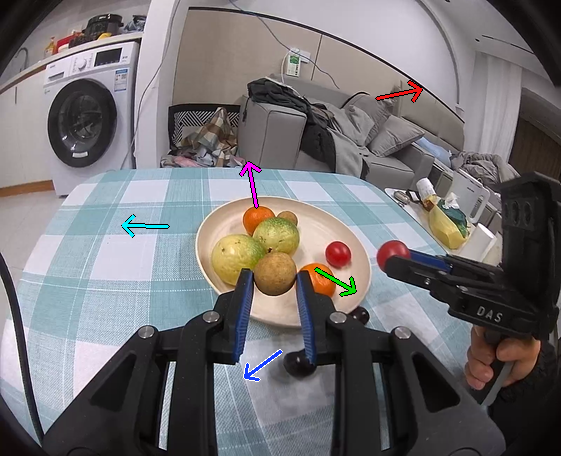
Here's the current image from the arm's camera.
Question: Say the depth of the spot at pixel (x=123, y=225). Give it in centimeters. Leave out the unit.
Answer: 23.5

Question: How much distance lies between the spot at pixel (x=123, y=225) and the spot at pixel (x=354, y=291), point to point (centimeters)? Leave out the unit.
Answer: 29.4

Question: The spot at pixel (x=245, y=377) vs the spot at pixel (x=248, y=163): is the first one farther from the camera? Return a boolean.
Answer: false

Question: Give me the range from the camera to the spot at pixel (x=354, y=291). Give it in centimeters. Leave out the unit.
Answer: 20.8

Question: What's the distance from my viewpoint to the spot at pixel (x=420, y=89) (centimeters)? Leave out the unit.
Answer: 158.4

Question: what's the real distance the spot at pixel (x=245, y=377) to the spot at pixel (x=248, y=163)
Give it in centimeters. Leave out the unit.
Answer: 112.1

